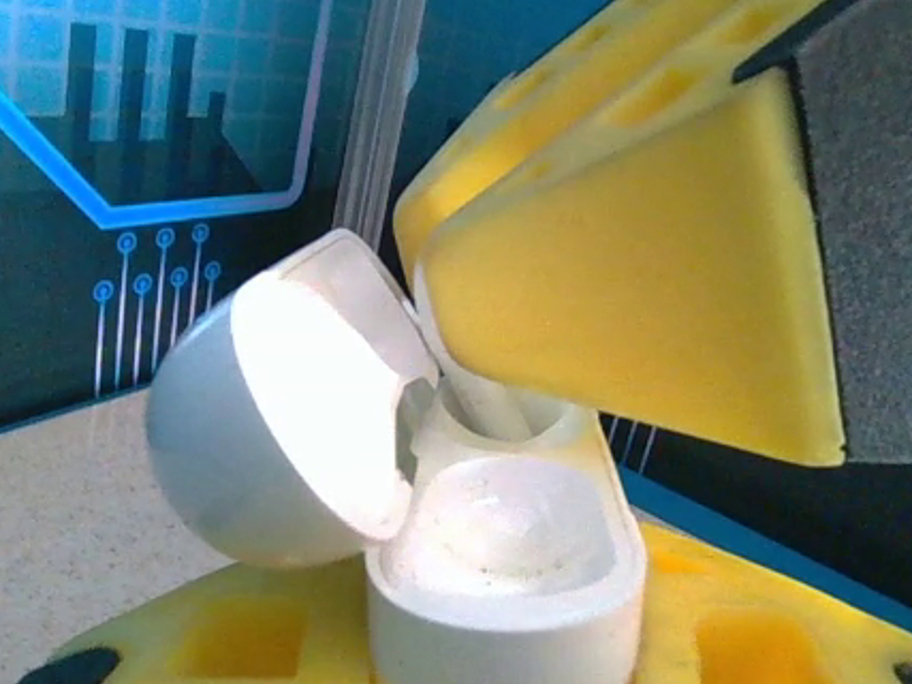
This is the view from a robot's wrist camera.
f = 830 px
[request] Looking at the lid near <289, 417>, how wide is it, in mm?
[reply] 20 mm
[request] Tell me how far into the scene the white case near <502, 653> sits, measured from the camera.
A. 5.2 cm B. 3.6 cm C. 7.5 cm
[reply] A
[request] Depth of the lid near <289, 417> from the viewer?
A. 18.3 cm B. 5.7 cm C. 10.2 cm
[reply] B
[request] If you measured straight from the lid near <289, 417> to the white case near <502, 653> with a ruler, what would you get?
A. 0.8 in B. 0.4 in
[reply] A
